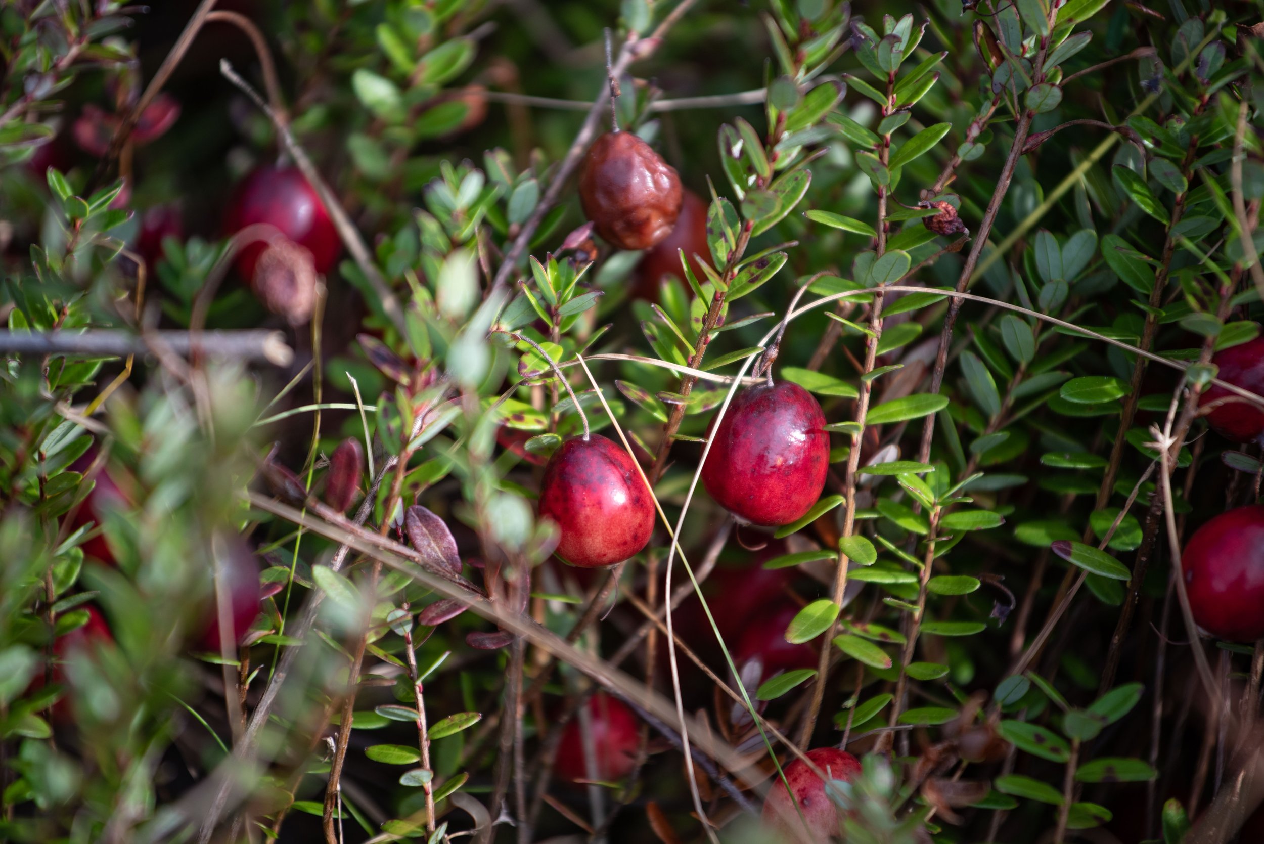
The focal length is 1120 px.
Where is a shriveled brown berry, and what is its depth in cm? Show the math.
Pixel: (628, 191)
Edge pixels: (603, 135), (652, 245)
Apparent size = sqrt((652 - 603)**2 + (245 - 135)**2) = 120 px
Real size ~ 1.6 cm
Depth = focal length * real size / apparent size = 1120 * 1.6 / 120 = 14.9 cm
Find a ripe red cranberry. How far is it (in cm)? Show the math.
Pixel: (769, 455)
Edge pixels: (749, 521), (792, 383)
Apparent size = sqrt((792 - 749)**2 + (521 - 383)**2) = 145 px
Real size ~ 1.7 cm
Depth = focal length * real size / apparent size = 1120 * 1.7 / 145 = 13.1 cm
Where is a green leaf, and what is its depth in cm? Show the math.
Pixel: (906, 408)
Edge pixels: (866, 418), (947, 399)
Apparent size = sqrt((947 - 866)**2 + (418 - 399)**2) = 83 px
Real size ~ 1.0 cm
Depth = focal length * real size / apparent size = 1120 * 1.0 / 83 = 13.5 cm
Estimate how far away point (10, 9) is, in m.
0.16
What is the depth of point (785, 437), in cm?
13.3
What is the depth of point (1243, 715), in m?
0.14
